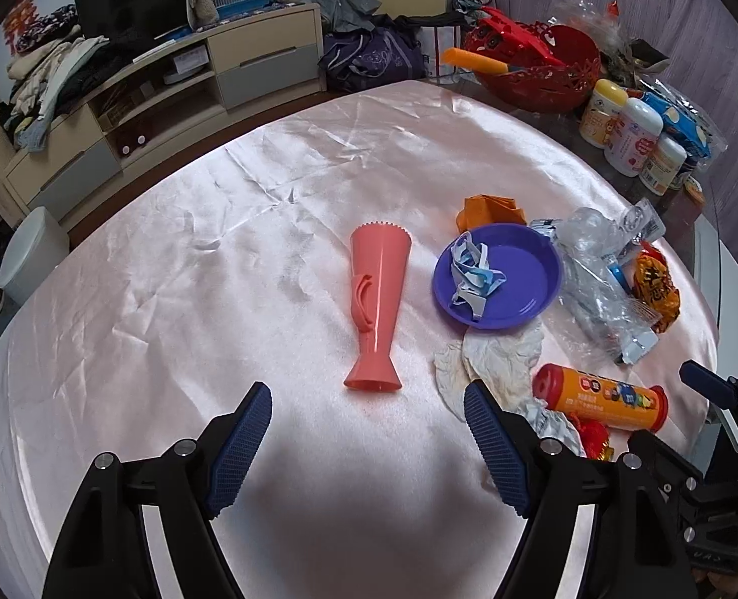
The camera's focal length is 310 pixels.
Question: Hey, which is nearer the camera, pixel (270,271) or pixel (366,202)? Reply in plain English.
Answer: It's pixel (270,271).

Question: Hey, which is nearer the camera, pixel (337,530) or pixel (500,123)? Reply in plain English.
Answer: It's pixel (337,530).

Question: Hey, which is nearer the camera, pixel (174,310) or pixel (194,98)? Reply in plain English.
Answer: It's pixel (174,310).

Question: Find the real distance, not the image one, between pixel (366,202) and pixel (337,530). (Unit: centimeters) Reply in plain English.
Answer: Somewhere around 21.9 cm.

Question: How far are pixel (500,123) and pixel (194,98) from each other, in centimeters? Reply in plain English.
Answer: That's roughly 145.4 cm.

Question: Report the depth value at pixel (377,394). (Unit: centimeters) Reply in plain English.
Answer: I'd say 15.9 cm.

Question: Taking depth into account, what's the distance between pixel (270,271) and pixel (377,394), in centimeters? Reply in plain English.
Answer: Around 10.7 cm, point to point.

